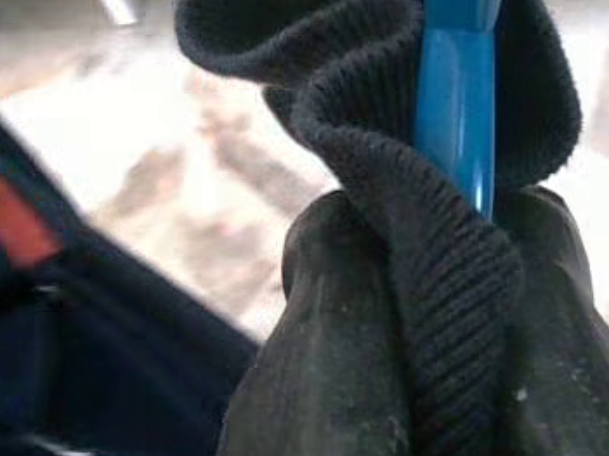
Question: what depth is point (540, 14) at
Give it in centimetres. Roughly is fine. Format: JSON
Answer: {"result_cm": 8}

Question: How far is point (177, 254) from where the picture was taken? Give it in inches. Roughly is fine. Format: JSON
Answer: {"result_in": 37}

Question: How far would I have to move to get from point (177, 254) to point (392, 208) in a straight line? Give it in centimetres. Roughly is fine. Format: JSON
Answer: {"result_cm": 90}

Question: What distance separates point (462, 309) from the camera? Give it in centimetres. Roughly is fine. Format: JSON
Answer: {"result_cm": 6}

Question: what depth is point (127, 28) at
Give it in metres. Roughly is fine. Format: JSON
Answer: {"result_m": 1.22}

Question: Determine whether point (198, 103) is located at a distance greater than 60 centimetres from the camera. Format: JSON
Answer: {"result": true}

